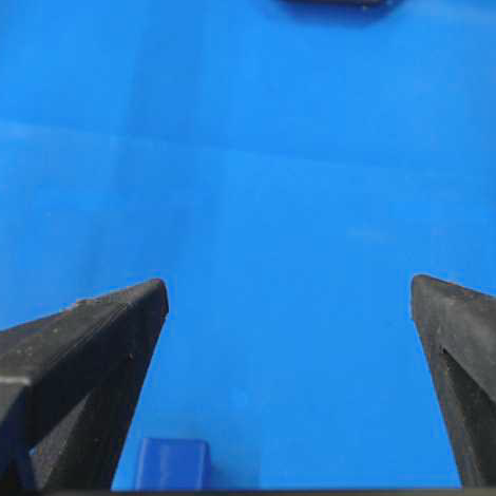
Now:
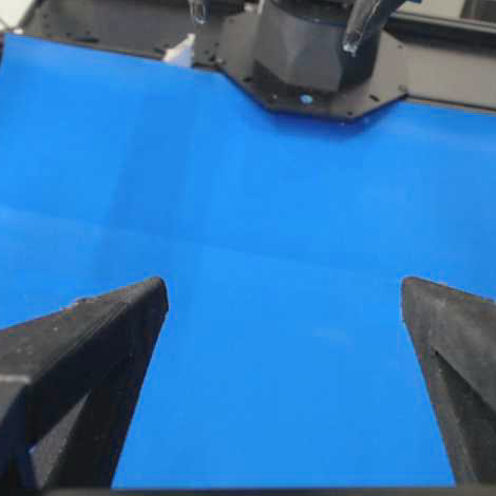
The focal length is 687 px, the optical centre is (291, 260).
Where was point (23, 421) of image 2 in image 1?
on the gripper
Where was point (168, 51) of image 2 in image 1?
out of view
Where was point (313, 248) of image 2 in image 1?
[339, 147]
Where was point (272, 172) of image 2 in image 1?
[292, 67]
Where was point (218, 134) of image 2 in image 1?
[232, 28]
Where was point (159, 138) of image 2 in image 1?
[170, 36]
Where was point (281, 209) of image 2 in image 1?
[303, 107]
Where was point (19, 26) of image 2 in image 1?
out of view
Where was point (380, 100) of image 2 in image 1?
out of view
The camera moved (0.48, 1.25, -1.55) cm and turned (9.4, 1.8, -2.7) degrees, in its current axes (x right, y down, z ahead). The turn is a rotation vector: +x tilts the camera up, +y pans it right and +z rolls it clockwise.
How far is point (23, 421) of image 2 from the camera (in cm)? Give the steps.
In image 1: it moves with the camera, so can't triangulate
Estimated depth ≈ 8.9 cm
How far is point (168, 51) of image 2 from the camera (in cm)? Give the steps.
In image 1: out of view, so can't triangulate
Estimated depth ≈ 70.1 cm
